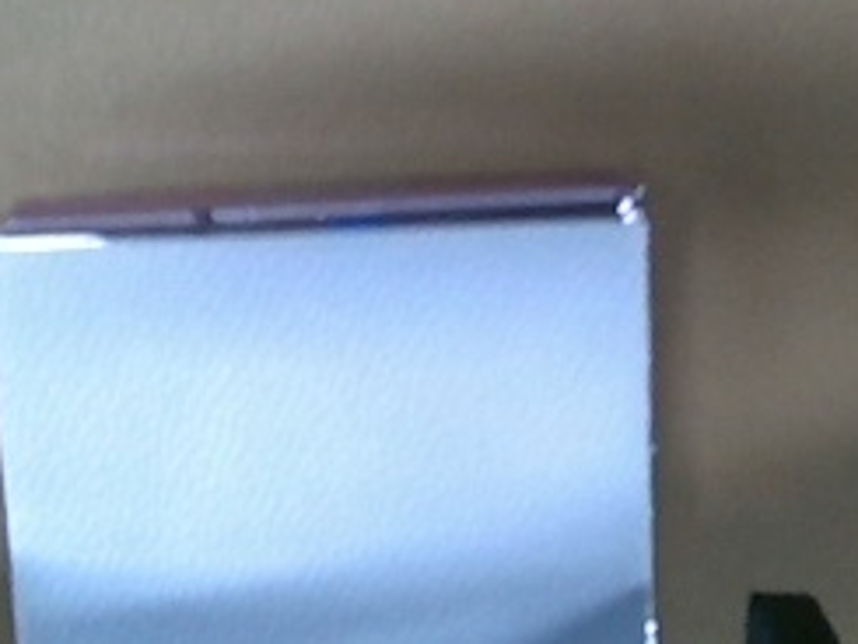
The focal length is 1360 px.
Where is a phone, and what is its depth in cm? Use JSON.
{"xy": [327, 435], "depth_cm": 15.1}
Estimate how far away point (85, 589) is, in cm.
15.3
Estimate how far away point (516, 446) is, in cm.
15.4
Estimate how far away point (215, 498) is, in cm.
15.1
